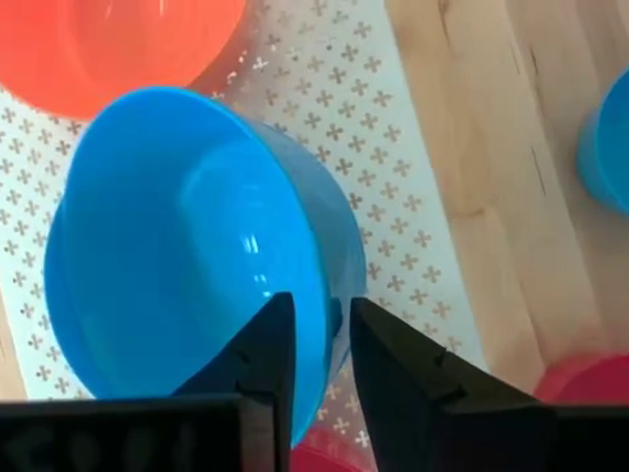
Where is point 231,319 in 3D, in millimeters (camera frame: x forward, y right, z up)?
(181, -36, -36)

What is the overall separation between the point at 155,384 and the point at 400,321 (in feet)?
0.377

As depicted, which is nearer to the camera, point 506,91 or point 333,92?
point 333,92

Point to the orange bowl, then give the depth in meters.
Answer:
(101, 47), 0.193 meters

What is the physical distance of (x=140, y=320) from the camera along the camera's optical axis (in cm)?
17.2

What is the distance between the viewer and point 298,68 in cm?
19.2

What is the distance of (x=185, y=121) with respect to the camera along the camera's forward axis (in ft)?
0.485

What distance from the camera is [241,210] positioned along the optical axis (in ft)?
0.573

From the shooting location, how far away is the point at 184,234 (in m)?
0.180

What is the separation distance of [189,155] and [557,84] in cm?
28.0

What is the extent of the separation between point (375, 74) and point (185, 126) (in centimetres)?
8.9

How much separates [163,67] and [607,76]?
30.5cm

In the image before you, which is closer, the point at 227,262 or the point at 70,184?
the point at 70,184

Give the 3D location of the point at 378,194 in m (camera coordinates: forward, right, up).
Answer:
(0.190, 0.028, 0.018)

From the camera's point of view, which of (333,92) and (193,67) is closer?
(193,67)

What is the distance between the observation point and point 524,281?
31.7 centimetres

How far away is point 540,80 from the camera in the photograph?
316mm

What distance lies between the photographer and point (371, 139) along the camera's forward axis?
0.190 m
